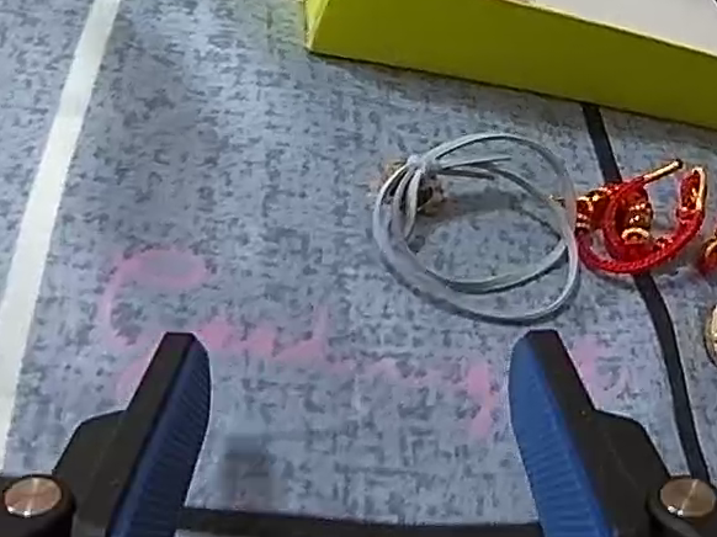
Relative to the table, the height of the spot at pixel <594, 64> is 1.8 centimeters.
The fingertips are 2.3 centimeters off the table.
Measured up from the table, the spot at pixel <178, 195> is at 0.0 centimeters.
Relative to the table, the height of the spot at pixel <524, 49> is 1.7 centimeters.
